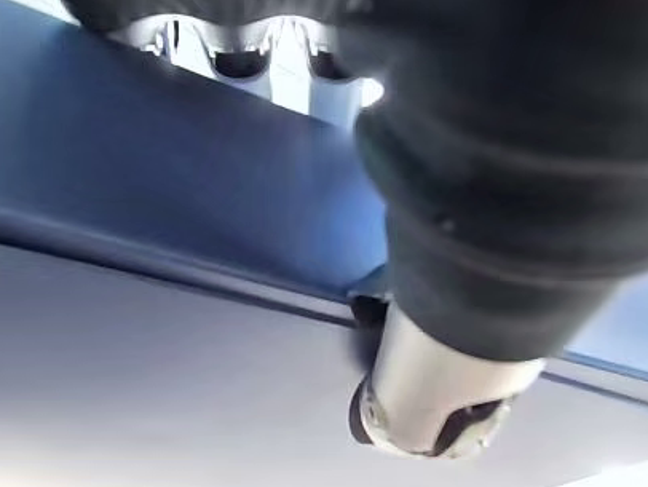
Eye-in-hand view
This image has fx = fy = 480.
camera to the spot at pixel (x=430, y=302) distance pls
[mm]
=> 71 millimetres, roughly.
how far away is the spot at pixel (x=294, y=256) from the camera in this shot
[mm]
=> Around 92 millimetres.
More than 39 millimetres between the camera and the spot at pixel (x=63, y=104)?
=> yes
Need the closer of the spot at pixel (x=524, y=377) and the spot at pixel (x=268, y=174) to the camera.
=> The closer one is the spot at pixel (x=524, y=377).
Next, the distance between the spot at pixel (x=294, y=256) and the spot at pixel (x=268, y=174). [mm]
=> Somewhere around 19 millimetres.
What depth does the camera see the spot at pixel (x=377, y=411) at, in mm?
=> I'd estimate 96 millimetres.
